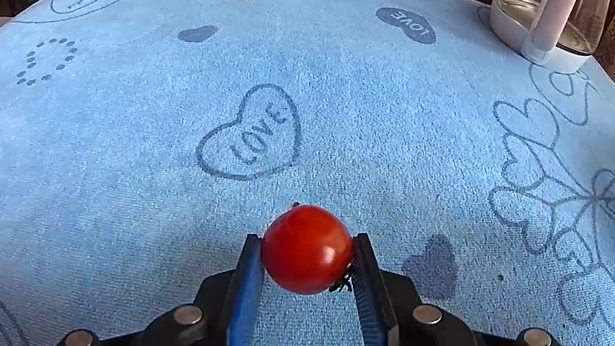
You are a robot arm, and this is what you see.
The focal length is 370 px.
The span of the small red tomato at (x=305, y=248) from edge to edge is 2.8 cm.
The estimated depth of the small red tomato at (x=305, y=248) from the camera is 10.6 cm.
